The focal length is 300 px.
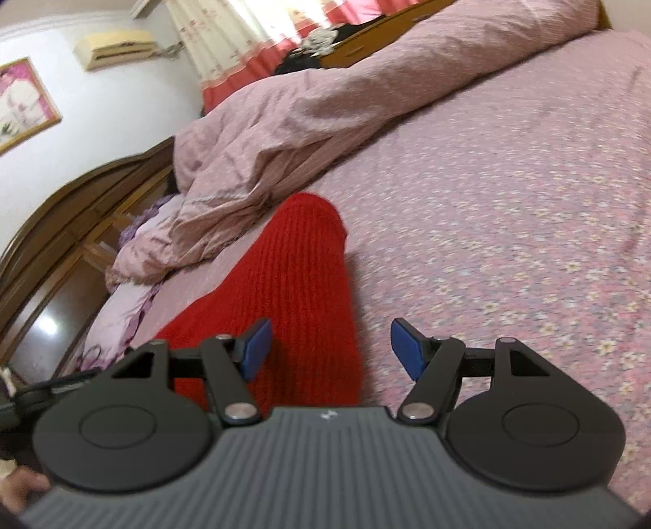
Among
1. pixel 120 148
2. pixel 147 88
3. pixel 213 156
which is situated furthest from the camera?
pixel 147 88

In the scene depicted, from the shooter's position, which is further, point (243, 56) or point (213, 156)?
point (243, 56)

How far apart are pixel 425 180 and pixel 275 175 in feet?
1.168

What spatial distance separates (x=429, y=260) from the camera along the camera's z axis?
0.859 feet

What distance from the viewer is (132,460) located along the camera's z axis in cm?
3.6

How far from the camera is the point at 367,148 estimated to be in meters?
0.591

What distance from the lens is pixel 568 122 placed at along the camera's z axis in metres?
0.257

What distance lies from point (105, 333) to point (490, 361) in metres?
1.004

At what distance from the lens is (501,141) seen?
32.5 cm

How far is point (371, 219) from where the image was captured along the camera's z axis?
387 millimetres

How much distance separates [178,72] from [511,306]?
10.215 feet

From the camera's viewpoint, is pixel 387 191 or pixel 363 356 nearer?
pixel 363 356

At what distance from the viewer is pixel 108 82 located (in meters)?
1.500

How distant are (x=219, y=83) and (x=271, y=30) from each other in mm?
666

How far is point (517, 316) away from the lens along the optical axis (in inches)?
6.63

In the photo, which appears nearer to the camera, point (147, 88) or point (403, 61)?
point (403, 61)

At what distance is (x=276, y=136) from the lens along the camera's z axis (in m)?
0.600

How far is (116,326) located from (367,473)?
97.0 cm

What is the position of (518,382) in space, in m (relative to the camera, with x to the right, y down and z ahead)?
(0.046, 0.032, 0.059)

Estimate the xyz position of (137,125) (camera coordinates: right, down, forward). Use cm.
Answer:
(-135.9, -89.6, 168.5)

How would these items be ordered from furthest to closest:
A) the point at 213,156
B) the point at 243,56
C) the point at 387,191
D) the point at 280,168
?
1. the point at 243,56
2. the point at 213,156
3. the point at 280,168
4. the point at 387,191

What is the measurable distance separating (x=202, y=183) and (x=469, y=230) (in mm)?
678

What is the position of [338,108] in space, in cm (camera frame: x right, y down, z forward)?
(1.7, -29.6, 57.3)
